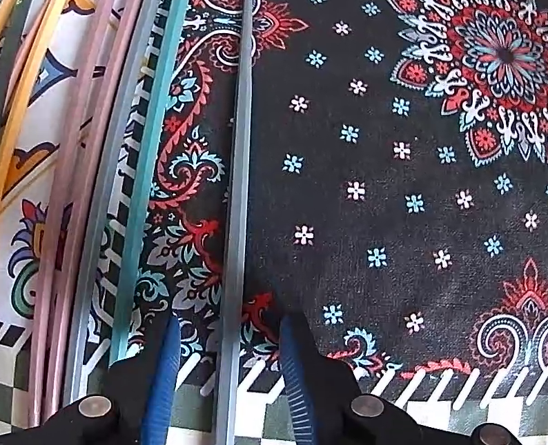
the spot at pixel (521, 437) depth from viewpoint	5 in
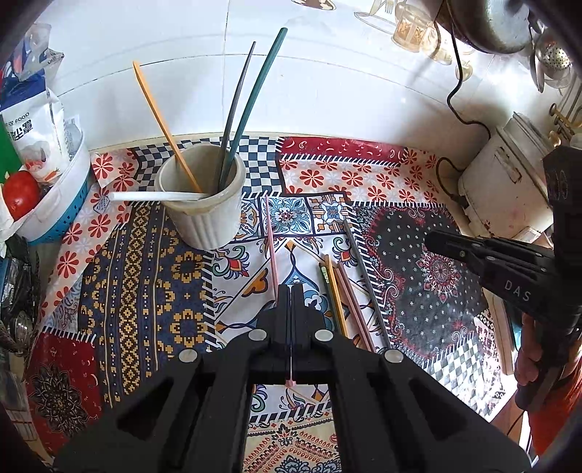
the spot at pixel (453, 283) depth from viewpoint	12 in
